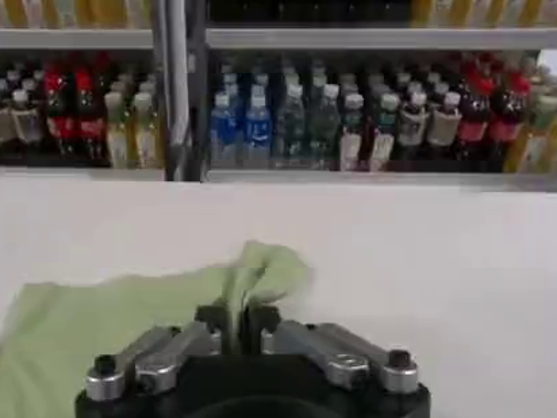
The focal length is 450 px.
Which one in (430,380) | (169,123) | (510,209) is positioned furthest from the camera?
(169,123)

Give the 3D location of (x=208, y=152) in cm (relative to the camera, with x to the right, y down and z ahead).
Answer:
(-17.3, -13.9, 109.3)

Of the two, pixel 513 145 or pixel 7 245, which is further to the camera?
pixel 513 145

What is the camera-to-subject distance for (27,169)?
1.040 m

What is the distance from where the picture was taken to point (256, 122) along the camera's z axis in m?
1.053

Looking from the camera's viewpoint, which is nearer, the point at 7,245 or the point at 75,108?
the point at 7,245

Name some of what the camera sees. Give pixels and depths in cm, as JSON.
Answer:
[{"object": "shirt", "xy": [100, 344], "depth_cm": 20.3}]

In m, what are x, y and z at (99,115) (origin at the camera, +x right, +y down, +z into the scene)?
(-0.424, -0.221, 1.024)

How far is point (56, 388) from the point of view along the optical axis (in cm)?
18.1

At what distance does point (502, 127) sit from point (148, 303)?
1.074 m

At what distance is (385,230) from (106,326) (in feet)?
0.571

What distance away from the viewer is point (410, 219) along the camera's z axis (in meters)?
0.298

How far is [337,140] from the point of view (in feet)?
3.641

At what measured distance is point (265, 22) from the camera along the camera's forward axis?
95.2 centimetres

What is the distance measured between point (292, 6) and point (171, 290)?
875 mm

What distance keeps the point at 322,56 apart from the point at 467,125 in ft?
1.317

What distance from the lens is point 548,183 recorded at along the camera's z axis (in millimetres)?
1151

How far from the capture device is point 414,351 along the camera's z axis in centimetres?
21.4
